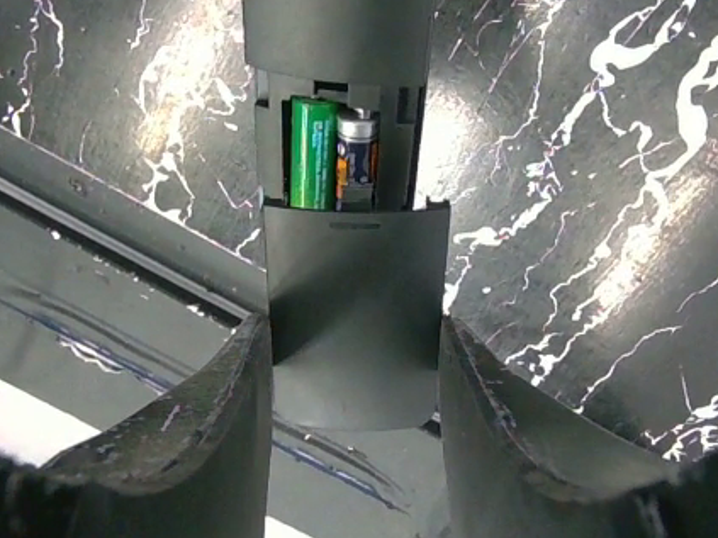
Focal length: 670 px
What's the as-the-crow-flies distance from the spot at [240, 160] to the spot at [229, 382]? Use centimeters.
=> 24.2 centimeters
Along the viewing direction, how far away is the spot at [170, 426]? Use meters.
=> 0.086 meters
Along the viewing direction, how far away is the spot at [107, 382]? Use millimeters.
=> 407 millimeters
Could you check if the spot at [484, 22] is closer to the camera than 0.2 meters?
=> no
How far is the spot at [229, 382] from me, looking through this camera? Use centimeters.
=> 10.3 centimeters
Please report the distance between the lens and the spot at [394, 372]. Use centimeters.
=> 15.0 centimeters
